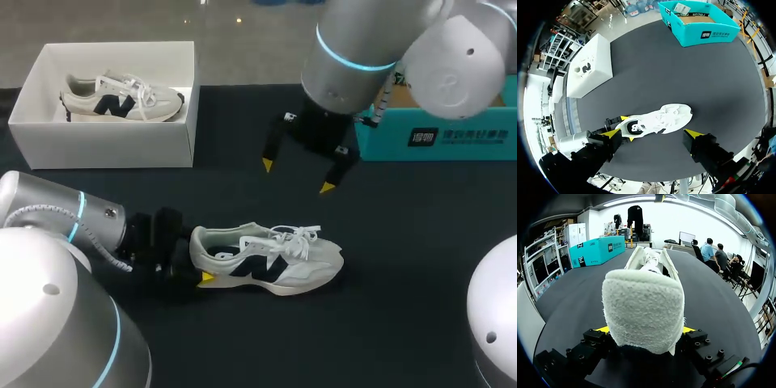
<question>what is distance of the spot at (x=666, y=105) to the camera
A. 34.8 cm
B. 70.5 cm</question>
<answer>A</answer>
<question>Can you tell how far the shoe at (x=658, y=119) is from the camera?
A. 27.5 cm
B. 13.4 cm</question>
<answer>A</answer>
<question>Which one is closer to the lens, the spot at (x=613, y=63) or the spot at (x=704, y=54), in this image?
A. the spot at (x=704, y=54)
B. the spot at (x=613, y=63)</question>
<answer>A</answer>
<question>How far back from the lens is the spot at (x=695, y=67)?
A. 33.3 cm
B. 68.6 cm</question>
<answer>A</answer>
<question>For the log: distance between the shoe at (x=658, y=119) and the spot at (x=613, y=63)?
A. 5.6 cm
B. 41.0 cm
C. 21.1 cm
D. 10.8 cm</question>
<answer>B</answer>
